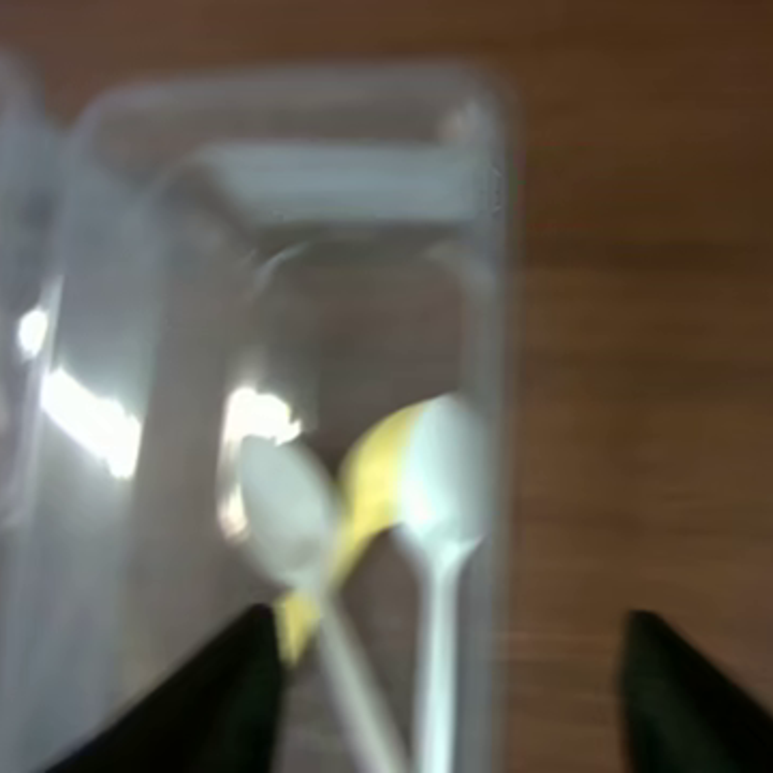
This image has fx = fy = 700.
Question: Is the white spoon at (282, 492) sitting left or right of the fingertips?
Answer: Left.

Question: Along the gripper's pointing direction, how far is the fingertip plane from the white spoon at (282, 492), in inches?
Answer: 5.9 inches.

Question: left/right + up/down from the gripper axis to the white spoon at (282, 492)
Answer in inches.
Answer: Left 2.5 inches / down 3.0 inches.

